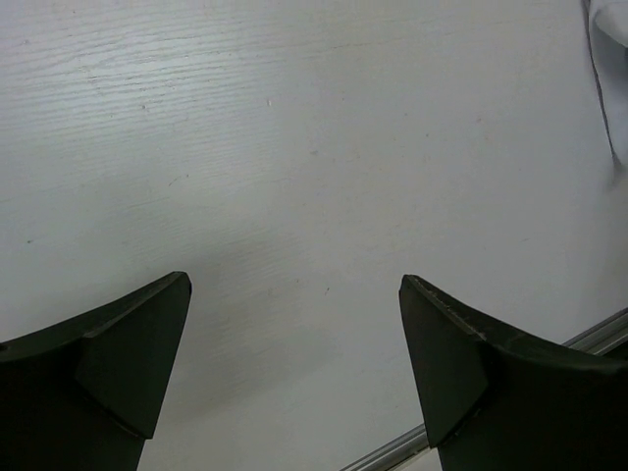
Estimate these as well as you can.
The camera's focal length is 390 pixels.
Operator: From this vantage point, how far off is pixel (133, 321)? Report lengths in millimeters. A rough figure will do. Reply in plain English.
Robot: Looks like 105mm.
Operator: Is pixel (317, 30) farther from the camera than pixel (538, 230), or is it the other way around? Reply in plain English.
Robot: Pixel (538, 230) lies farther out.
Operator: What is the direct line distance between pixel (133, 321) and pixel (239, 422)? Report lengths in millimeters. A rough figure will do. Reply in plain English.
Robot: About 257mm, straight-line.
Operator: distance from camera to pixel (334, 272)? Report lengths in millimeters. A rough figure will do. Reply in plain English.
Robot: Looks like 337mm.
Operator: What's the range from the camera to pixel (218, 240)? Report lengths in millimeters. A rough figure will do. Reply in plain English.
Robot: Pixel (218, 240) sits about 294mm away.
